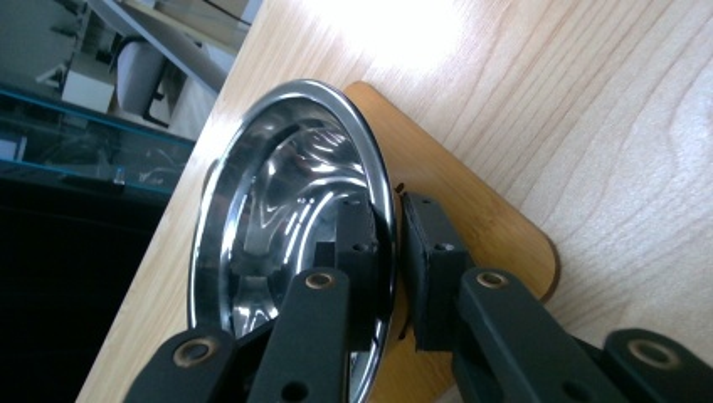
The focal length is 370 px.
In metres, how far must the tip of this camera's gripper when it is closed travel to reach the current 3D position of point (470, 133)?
0.053

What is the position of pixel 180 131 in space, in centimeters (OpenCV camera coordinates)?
(-120.8, -47.9, 251.3)

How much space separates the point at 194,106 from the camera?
94.28 inches

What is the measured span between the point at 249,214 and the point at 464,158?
0.369ft

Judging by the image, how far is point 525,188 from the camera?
0.388 ft

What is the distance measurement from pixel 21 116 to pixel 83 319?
904 mm

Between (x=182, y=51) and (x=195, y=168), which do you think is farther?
(x=182, y=51)

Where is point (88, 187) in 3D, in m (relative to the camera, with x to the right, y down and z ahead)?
(-0.919, -0.048, 1.246)

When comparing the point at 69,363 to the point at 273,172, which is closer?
the point at 273,172

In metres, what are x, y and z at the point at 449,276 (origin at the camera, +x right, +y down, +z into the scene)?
(0.019, 0.015, 0.074)

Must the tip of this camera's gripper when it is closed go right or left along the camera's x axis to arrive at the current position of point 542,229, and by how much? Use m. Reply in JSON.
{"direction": "right", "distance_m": 0.048}

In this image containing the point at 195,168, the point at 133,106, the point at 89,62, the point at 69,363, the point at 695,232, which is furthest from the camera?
the point at 89,62

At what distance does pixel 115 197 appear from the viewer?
1.272 metres

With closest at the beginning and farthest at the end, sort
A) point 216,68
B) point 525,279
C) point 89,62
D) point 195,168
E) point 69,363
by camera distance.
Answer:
point 525,279 < point 195,168 < point 69,363 < point 216,68 < point 89,62

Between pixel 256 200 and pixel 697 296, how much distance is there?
0.169 metres

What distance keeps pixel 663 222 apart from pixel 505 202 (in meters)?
0.041

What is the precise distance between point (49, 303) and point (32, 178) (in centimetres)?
41.1

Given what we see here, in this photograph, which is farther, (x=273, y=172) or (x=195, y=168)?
(x=195, y=168)

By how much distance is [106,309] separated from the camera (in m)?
1.305

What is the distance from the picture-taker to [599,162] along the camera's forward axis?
10.4 cm

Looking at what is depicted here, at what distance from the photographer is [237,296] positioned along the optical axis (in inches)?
7.38

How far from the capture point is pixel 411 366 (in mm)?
133

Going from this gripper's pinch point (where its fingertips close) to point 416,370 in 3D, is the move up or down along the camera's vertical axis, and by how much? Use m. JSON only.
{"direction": "down", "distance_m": 0.054}

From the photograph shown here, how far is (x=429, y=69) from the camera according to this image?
6.26 inches

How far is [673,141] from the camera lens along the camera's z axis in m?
0.092

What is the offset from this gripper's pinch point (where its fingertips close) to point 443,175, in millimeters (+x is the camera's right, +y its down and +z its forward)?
(24, -16, 26)
